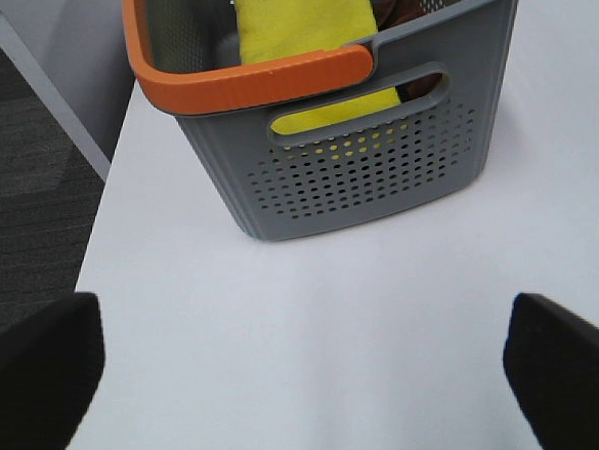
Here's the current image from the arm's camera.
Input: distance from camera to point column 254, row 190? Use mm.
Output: 364mm
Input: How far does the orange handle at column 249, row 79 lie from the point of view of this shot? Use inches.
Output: 10.7in
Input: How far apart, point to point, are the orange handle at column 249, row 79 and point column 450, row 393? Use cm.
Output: 23.6cm
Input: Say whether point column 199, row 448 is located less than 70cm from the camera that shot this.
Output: Yep
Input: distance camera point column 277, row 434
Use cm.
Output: 35.1cm
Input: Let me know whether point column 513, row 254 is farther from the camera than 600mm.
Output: Nope
